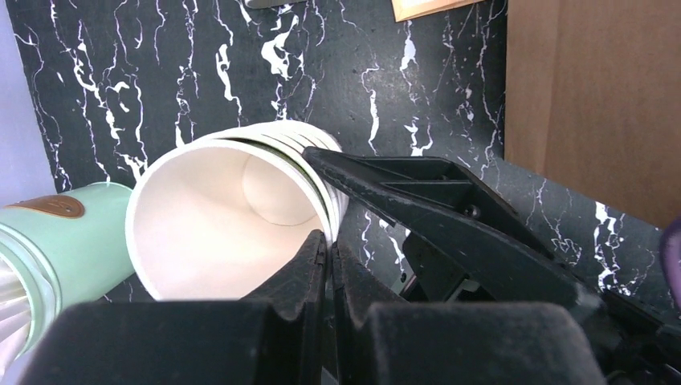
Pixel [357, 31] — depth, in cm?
32.4
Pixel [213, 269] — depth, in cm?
17.2
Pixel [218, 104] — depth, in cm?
34.5
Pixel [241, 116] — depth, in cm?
34.7
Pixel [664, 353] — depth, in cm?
19.4
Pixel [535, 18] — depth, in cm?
26.5
